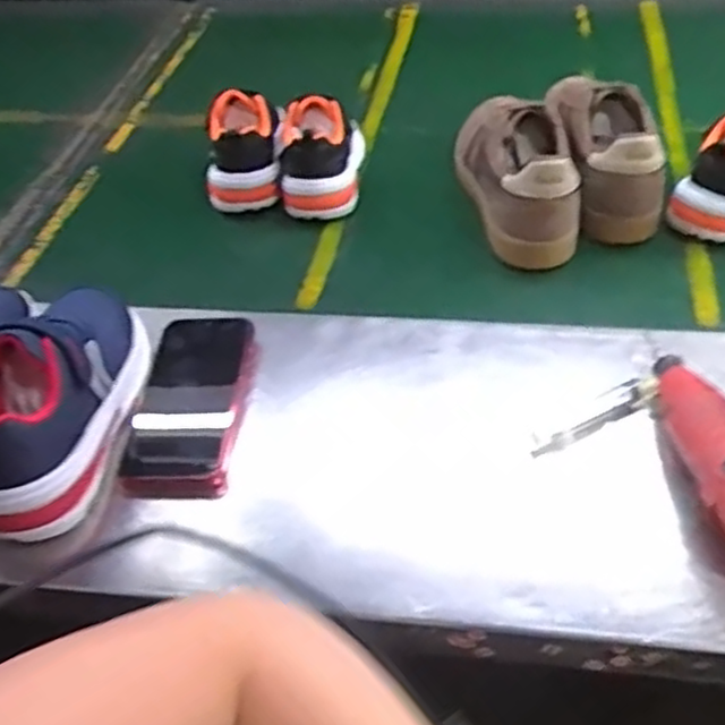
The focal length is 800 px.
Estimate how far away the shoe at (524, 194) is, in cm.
78.2
